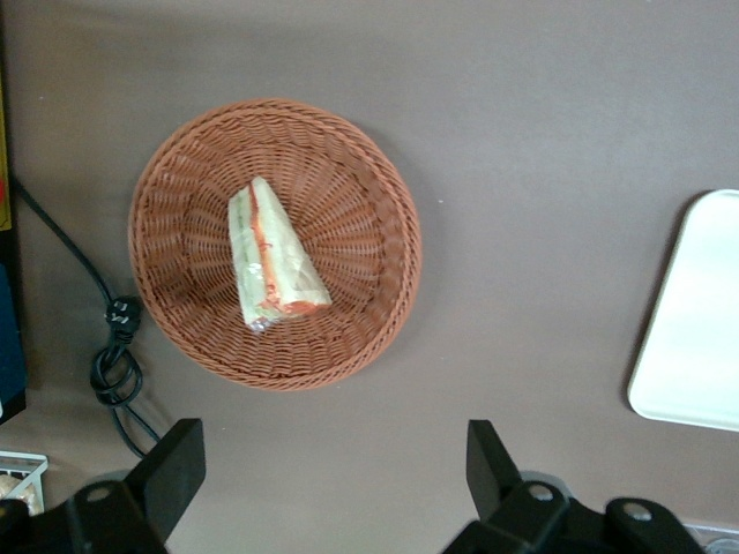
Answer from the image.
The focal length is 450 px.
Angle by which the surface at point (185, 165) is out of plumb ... 31°
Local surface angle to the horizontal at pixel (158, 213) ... 61°
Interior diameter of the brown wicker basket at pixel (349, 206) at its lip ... 27cm
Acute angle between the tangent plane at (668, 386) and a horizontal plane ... 1°
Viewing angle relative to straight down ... 15°
